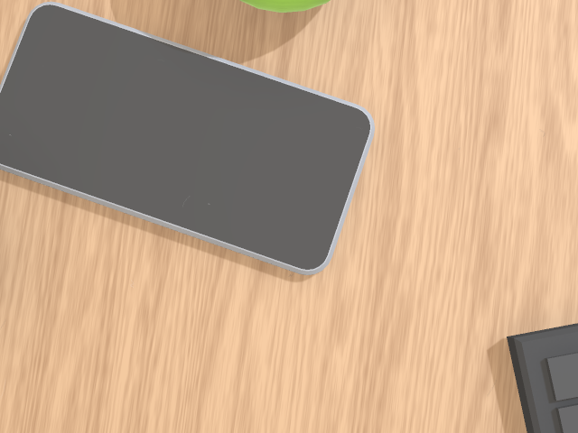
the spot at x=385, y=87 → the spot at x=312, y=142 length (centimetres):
4
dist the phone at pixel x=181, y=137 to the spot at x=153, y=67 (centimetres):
3
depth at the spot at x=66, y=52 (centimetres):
31
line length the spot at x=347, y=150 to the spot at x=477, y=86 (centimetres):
6
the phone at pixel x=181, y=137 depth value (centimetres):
31
